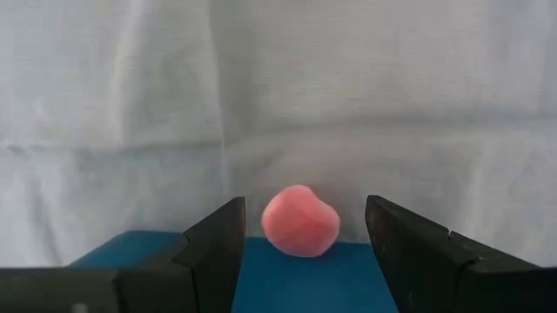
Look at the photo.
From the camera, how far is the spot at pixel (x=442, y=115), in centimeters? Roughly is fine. 12
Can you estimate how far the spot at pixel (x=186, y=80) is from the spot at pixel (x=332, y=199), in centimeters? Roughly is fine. 8
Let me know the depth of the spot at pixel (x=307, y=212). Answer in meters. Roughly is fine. 0.12
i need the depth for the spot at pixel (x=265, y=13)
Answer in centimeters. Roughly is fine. 11
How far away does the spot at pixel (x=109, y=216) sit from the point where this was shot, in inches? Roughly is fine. 6
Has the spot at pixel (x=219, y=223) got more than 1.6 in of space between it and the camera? Yes
